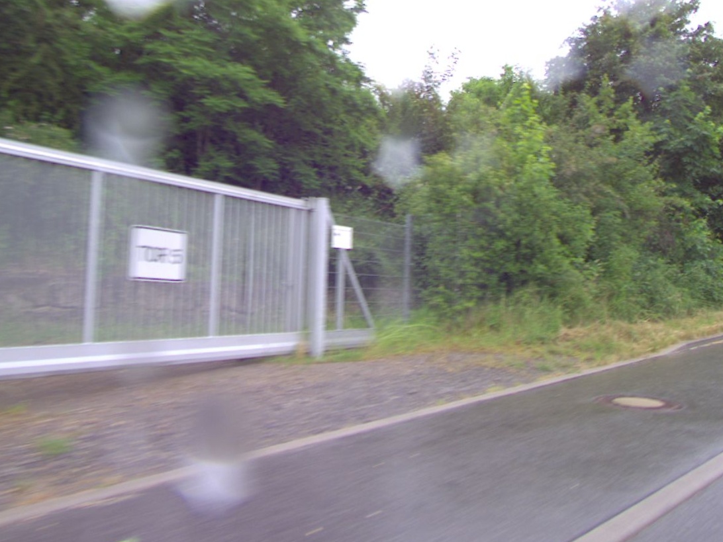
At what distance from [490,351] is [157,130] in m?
8.79

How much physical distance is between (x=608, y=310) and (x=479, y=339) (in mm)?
2687

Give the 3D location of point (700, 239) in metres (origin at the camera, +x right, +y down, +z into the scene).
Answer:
(7.44, -0.69, 15.48)

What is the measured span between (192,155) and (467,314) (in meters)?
7.60

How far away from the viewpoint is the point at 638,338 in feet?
35.8

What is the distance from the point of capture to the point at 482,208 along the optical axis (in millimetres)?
11373

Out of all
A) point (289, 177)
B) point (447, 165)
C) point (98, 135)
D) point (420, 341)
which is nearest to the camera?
point (420, 341)

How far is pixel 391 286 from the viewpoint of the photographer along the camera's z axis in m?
14.9

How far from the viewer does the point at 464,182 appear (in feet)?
35.8

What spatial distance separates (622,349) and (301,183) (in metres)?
9.32

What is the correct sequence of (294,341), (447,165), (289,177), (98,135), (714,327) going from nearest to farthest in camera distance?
1. (294,341)
2. (447,165)
3. (714,327)
4. (98,135)
5. (289,177)

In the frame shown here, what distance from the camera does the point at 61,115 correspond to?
40.6 ft

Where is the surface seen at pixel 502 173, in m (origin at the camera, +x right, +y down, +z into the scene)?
(2.34, -1.59, 11.31)

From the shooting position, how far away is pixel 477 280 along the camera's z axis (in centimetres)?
1135

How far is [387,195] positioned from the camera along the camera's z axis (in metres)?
19.0

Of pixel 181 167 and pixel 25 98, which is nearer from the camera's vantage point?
pixel 25 98

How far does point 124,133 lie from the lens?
46.3 feet

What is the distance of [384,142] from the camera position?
19.1 metres

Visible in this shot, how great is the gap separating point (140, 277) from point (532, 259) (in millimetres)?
7572

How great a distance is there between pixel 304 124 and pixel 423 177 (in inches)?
213

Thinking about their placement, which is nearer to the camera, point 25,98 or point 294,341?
point 294,341

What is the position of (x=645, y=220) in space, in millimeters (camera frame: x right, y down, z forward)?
(5685, -1002, 14005)

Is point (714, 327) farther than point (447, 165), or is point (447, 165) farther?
point (714, 327)
